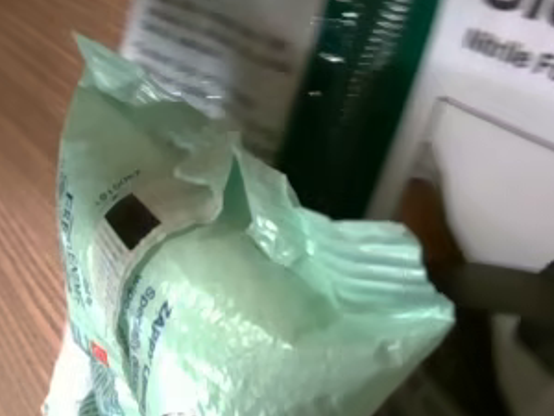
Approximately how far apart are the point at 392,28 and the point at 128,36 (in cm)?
8.6

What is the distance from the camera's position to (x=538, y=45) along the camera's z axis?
7.7 centimetres

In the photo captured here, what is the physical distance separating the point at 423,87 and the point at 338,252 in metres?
0.03

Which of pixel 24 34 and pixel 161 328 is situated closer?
pixel 161 328

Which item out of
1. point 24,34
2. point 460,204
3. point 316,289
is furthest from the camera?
point 24,34

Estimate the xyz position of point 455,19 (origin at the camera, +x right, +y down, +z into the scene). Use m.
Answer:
(0.024, -0.025, 0.084)

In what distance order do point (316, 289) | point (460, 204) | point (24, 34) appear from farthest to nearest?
point (24, 34) → point (460, 204) → point (316, 289)

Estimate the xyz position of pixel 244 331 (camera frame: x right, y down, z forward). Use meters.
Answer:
(-0.003, 0.013, 0.062)

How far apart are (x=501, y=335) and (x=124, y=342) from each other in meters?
0.05

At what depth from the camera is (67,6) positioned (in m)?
0.17

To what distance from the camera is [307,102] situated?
0.338ft

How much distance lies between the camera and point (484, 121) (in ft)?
0.27

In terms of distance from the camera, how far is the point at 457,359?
0.289 ft

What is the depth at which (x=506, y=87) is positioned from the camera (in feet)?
0.26

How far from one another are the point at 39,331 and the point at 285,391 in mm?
168

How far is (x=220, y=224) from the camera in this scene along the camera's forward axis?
71mm

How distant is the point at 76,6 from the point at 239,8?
3.12 inches

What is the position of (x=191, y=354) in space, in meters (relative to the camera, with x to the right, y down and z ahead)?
(-0.009, 0.016, 0.064)

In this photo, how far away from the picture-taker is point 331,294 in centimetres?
6.5

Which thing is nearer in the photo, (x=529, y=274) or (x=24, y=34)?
(x=529, y=274)

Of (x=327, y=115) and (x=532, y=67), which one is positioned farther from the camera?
(x=327, y=115)

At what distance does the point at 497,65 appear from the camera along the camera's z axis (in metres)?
0.08
